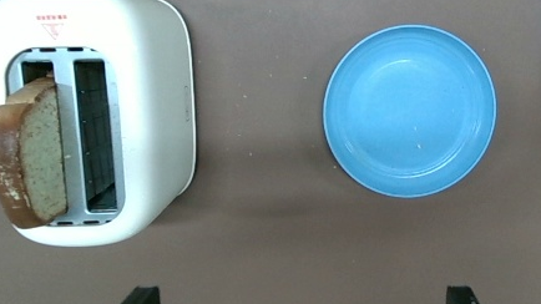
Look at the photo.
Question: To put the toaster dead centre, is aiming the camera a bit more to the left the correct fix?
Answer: yes

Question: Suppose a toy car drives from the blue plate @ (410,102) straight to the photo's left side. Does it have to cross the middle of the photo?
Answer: yes

